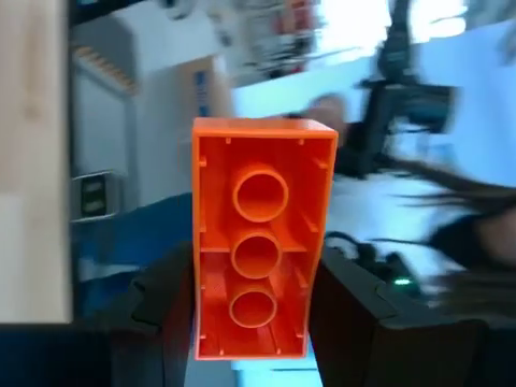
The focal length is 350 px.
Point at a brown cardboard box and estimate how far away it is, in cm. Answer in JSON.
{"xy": [205, 82], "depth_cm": 313.8}
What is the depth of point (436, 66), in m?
2.893
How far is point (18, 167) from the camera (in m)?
0.291
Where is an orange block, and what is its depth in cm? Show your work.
Location: (262, 159)
Opposite edges: (194, 239), (323, 239)
Size in the image = 323 - 194 = 129 px
True size ≈ 3.2 cm
Depth = focal length × true size / size in the image = 350 × 3.2 / 129 = 8.7 cm
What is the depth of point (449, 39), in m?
2.882
